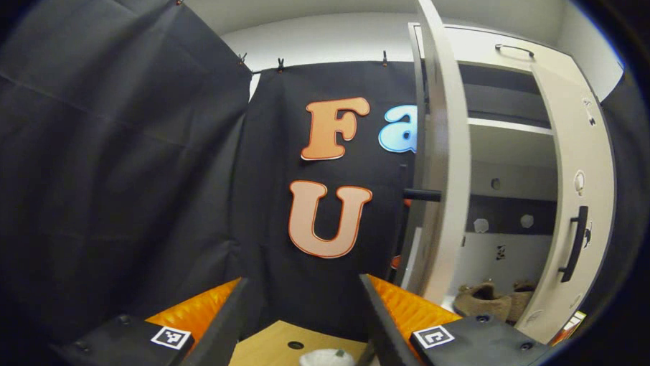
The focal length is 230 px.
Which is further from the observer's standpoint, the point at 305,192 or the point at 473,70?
the point at 305,192

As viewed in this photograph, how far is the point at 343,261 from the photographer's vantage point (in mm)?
865

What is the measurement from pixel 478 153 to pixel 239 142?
2.998 feet

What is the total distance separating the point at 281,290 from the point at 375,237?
1.662ft

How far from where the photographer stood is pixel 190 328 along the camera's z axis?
0.07m

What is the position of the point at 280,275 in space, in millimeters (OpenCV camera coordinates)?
(-189, 471, 940)

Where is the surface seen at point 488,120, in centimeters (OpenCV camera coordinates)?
(33.0, -13.6, 35.9)

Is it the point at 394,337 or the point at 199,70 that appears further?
the point at 199,70

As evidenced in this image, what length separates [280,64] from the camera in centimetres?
112.3

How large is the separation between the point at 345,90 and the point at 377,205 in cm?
60.7

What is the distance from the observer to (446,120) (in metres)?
0.15

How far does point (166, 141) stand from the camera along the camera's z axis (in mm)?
591

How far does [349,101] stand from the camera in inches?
38.32

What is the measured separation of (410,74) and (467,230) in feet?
2.63

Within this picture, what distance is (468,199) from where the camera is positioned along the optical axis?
0.13 meters

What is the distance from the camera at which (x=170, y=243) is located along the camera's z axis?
633 millimetres

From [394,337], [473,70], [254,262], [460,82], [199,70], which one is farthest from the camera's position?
[254,262]

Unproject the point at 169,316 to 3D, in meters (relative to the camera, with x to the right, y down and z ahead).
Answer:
(-0.074, 0.076, 0.075)

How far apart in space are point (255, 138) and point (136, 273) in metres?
0.79

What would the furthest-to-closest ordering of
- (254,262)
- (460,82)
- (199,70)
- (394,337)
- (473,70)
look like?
(254,262)
(199,70)
(473,70)
(460,82)
(394,337)

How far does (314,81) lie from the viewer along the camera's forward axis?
1.05 meters

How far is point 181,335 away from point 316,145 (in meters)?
0.95

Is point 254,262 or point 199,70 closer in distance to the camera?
point 199,70
